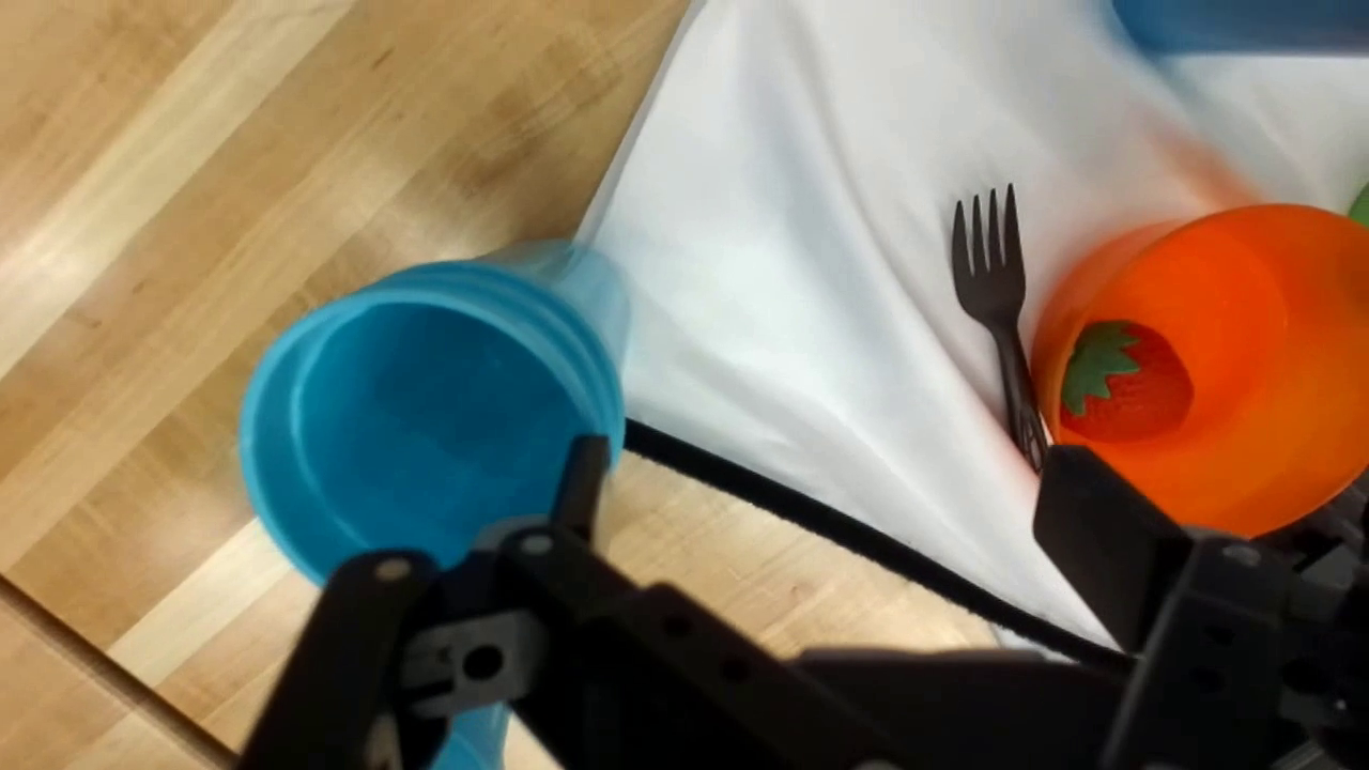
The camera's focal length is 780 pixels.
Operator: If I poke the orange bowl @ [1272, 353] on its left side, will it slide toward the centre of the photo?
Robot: no
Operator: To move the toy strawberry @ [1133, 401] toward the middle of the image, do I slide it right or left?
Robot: left
